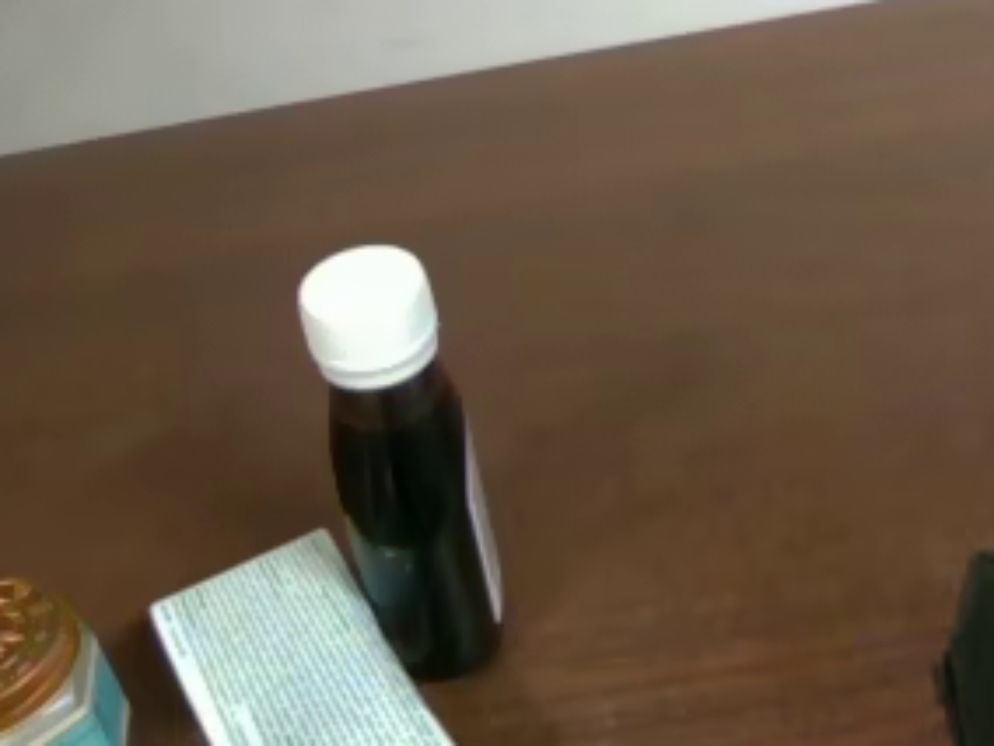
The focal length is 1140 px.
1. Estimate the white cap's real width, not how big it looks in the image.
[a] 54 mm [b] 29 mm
b
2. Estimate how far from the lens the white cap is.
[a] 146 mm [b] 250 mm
b
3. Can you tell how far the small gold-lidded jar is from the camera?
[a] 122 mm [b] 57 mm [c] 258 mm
c
